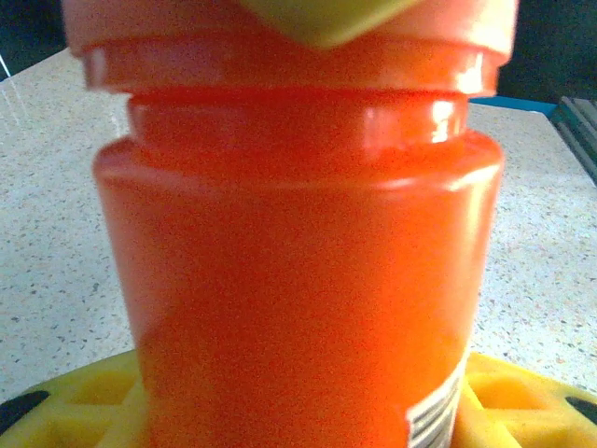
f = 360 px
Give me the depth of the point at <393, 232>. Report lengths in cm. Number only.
4.4
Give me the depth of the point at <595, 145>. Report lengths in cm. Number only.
45.0
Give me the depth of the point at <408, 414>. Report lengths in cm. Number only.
5.4
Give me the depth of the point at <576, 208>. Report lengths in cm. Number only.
34.5
